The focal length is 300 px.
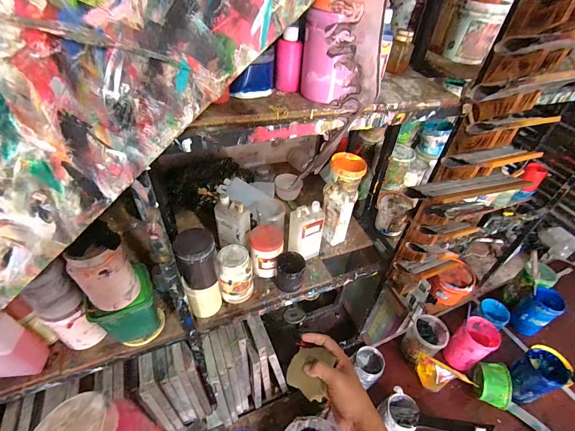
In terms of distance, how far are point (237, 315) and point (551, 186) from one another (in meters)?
1.50

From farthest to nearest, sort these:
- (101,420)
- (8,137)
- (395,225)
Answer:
(395,225) > (101,420) > (8,137)

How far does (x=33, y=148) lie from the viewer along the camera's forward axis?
0.23 m

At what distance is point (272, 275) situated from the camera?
0.94m

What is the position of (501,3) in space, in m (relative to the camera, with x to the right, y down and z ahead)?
(0.500, -0.493, 0.694)

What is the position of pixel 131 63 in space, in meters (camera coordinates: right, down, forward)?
(-0.109, -0.106, 0.222)

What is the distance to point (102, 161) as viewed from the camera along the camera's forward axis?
25.7 cm

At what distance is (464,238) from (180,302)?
40.47 inches

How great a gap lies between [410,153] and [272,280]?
0.68 meters

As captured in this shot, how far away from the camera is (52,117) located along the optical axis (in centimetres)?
22.5

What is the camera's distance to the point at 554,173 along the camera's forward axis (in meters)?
1.30

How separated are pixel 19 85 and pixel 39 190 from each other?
84mm

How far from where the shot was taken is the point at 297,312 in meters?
1.56

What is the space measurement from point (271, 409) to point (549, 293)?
1096 mm

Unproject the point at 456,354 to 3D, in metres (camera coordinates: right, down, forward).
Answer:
(0.484, 0.397, 0.807)

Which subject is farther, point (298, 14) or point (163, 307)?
point (163, 307)

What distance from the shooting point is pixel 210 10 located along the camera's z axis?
0.720 feet

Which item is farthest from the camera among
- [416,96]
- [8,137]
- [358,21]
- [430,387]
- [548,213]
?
[548,213]

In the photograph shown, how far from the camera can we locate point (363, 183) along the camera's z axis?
1358 millimetres

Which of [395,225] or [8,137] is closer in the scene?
[8,137]

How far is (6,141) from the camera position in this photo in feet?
0.73

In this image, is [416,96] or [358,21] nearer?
[358,21]
